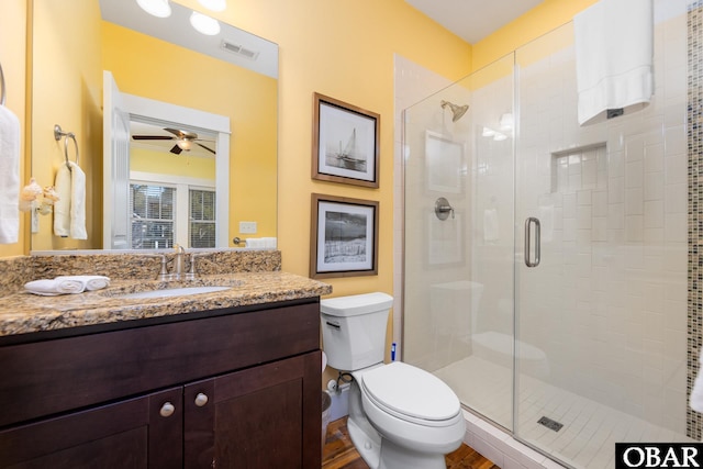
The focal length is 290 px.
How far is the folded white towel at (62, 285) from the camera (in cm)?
83.4
